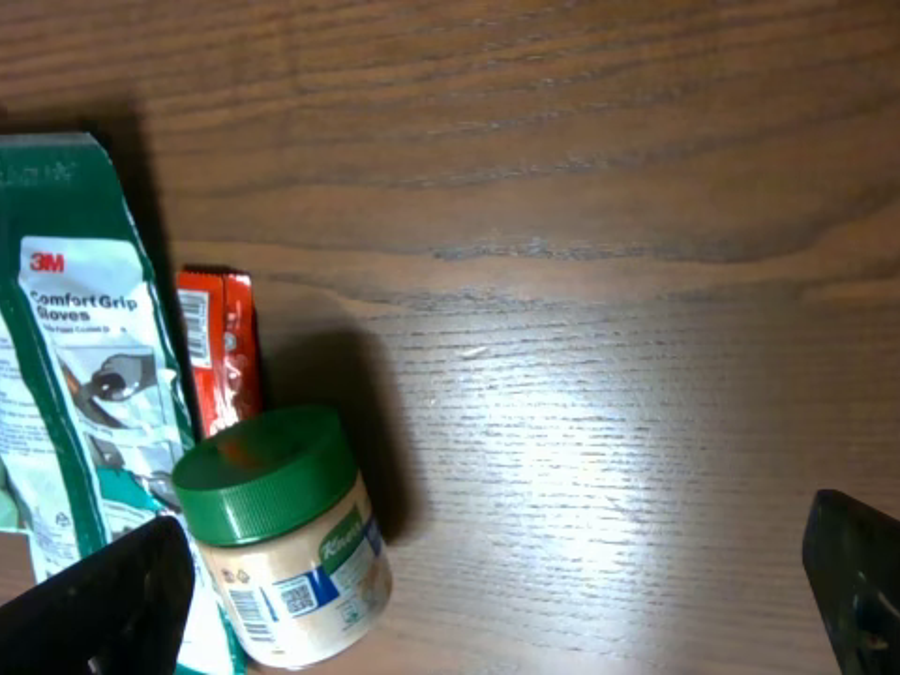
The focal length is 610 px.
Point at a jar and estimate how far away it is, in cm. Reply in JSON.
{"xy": [269, 480], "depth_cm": 21.1}
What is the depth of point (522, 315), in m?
0.224
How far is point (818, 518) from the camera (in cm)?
9.1
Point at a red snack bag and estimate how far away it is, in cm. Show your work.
Pixel: (214, 291)
Edges: (190, 355), (255, 345)
Apparent size = √((255 - 190)² + (355 - 345)²) = 66 px
True size ≈ 2.9 cm
Depth = focal length × true size / apparent size = 610 × 2.9 / 66 = 26.8 cm
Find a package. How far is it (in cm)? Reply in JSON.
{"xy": [34, 255], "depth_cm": 25.8}
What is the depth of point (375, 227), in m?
0.226
